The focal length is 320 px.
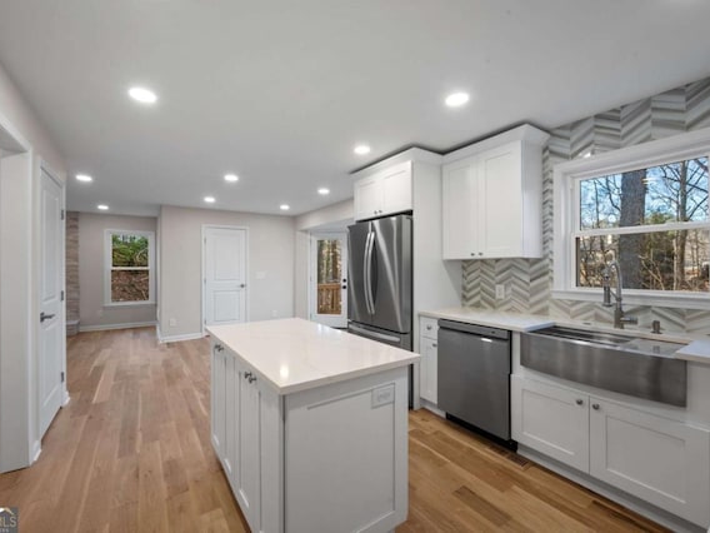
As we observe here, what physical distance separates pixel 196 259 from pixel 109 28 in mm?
4801

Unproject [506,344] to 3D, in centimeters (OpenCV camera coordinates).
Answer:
(107, 55, 234)

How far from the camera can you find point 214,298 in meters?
5.99

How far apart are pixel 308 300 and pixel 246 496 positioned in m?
5.17

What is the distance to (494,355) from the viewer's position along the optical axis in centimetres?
241

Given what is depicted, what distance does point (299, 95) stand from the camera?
2085mm

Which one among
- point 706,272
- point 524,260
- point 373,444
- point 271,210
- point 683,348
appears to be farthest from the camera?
point 271,210

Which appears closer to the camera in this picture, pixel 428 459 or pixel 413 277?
pixel 428 459

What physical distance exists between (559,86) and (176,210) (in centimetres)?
570

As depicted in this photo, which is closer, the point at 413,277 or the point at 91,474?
the point at 91,474

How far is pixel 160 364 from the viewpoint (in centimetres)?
423

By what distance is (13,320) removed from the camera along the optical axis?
76.3 inches

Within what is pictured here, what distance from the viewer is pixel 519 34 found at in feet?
5.22

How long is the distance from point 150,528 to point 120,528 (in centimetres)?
15

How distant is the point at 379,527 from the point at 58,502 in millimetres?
1791

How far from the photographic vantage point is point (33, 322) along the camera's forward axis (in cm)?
206

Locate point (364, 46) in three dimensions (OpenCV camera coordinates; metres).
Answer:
(0.04, -1.12, 1.64)

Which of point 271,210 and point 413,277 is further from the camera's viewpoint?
point 271,210

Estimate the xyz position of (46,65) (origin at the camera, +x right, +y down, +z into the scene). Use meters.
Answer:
(-1.71, -1.11, 1.71)

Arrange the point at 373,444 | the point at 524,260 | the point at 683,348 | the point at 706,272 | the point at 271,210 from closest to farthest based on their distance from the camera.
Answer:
the point at 373,444
the point at 683,348
the point at 706,272
the point at 524,260
the point at 271,210

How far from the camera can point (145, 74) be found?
1.81 m

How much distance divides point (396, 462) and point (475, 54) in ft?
6.84

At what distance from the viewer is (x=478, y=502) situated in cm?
185
